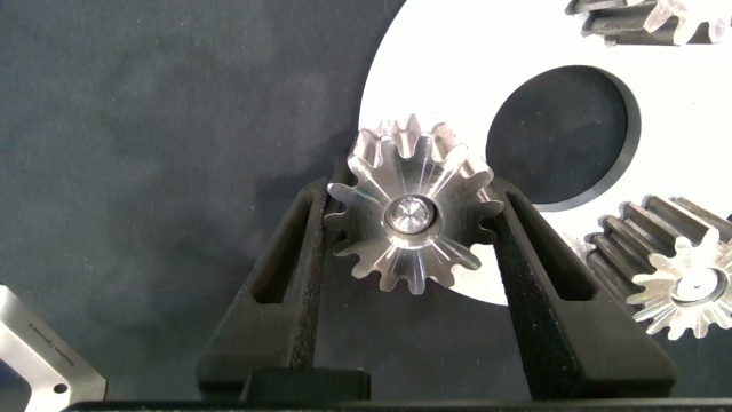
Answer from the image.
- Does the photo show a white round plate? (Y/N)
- Y
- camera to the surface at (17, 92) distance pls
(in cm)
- The range from the camera to the surface at (17, 92) is 14.0 centimeters.
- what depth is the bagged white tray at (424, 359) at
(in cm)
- I'd need a view that shows the bagged white tray, and this one doesn't.
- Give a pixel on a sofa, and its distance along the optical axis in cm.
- This photo doesn't show any sofa.
